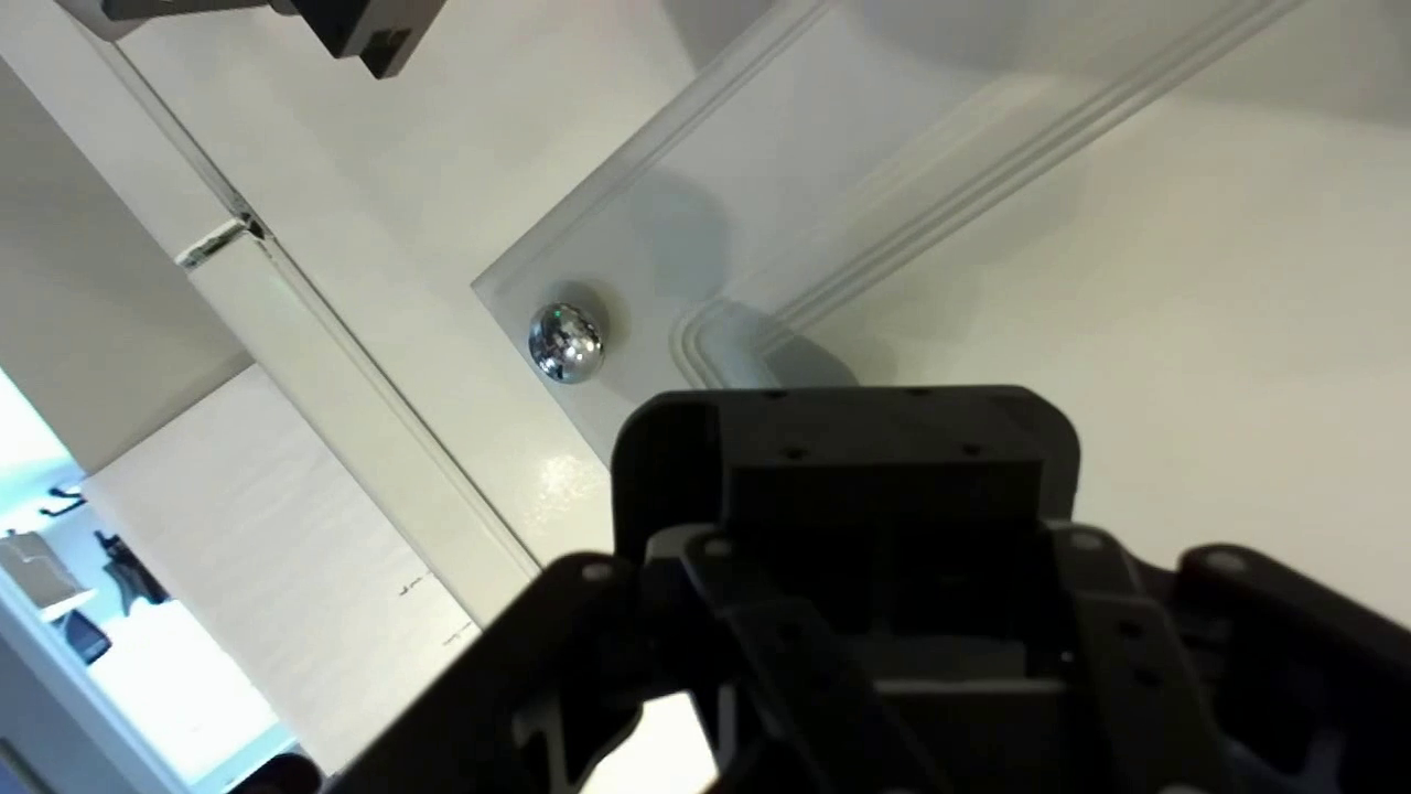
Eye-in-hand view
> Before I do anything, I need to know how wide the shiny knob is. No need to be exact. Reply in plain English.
About 3 cm across.
